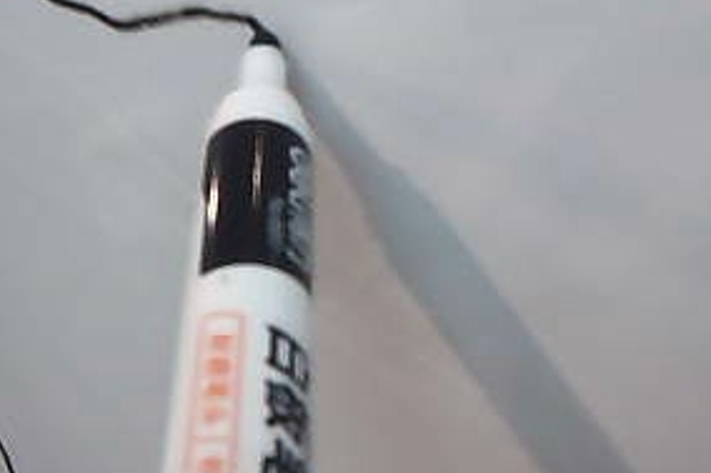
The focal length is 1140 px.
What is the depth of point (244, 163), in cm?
13.6
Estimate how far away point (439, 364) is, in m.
0.199
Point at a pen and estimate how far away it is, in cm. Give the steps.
Location: (239, 401)
Endpoints: (171, 407), (311, 413)
Span in the image = sqrt((311 - 171)^2 + (413 - 407)^2) = 140 px
Physical span: about 1.4 cm
Depth = focal length * physical span / span in the image = 1140 * 1.4 / 140 = 11.4 cm
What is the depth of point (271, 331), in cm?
11.7
